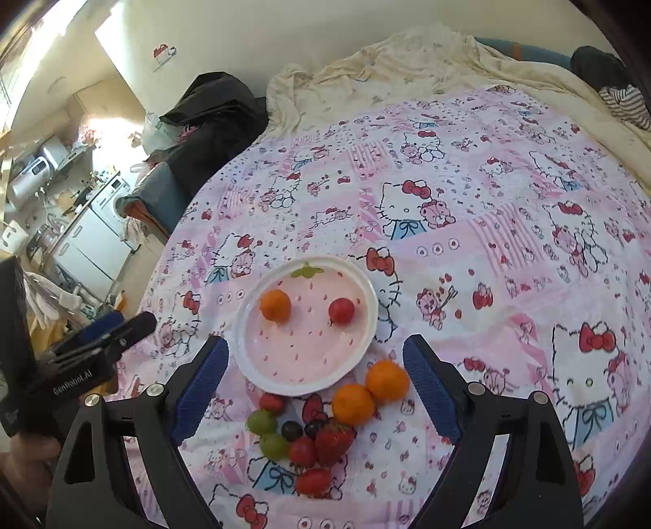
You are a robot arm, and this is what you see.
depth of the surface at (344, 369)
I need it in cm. 24.8 cm
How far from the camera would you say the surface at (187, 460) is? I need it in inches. 8.8 in
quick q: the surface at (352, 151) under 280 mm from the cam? No
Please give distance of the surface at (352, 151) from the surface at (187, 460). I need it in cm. 65.3 cm
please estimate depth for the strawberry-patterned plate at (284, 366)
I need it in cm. 29.8 cm
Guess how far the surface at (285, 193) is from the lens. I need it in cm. 53.2 cm
